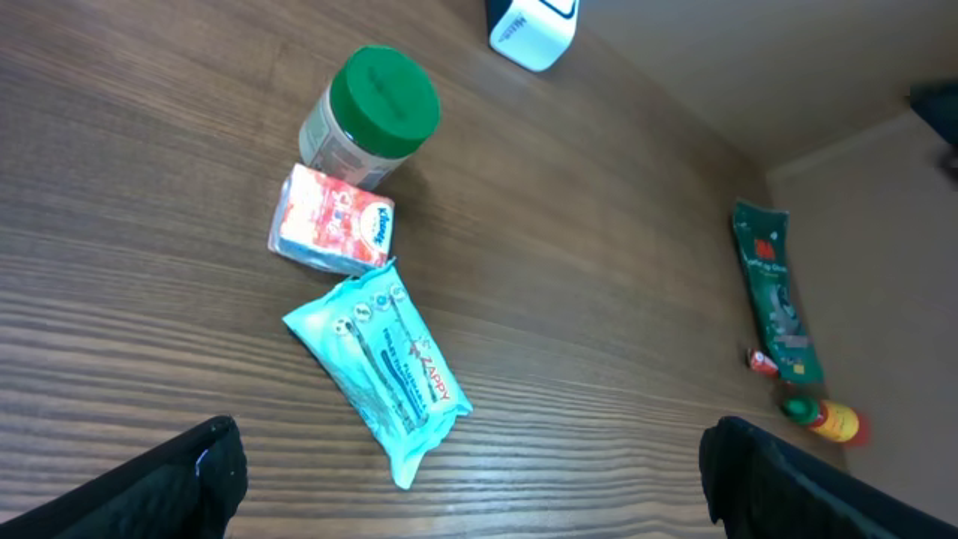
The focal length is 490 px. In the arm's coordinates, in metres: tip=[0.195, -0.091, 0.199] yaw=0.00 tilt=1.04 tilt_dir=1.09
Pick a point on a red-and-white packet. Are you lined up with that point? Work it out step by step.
Red-and-white packet: pixel (331, 232)
Where the gripper would land if lowered straight down: (223, 466)
Gap right in the image ≈ 0.030 m
Gap up in the image ≈ 0.136 m
Image right, in the arm's axes = (cos(yaw), sin(yaw)) = (cos(0.00), sin(0.00)) = (1.000, 0.000)
Image up, in the arm's axes = (-sin(yaw), cos(yaw)) = (0.000, 1.000)
Move = gap right × image right + gap up × image up = 0.030 × (1.000, 0.000) + 0.136 × (0.000, 1.000) = (0.030, 0.136) m
New position = tip + move = (0.195, -0.091) + (0.030, 0.136) = (0.225, 0.045) m
Distance to move = √(0.030² + 0.136²) = 0.139 m
Lined up (within 0.02 m)? 0.139 ≥ 0.02, so no
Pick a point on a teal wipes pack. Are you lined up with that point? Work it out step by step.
Teal wipes pack: pixel (361, 328)
Where the gripper would land if lowered straight down: (223, 466)
Gap right in the image ≈ 0.055 m
Gap up in the image ≈ 0.078 m
Image right, in the arm's axes = (cos(yaw), sin(yaw)) = (cos(0.00), sin(0.00)) = (1.000, 0.000)
Image up, in the arm's axes = (-sin(yaw), cos(yaw)) = (0.000, 1.000)
Move = gap right × image right + gap up × image up = 0.055 × (1.000, 0.000) + 0.078 × (0.000, 1.000) = (0.055, 0.078) m
New position = tip + move = (0.195, -0.091) + (0.055, 0.078) = (0.250, -0.013) m
Distance to move = √(0.055² + 0.078²) = 0.095 m
Lined up (within 0.02 m)? 0.095 ≥ 0.02, so no
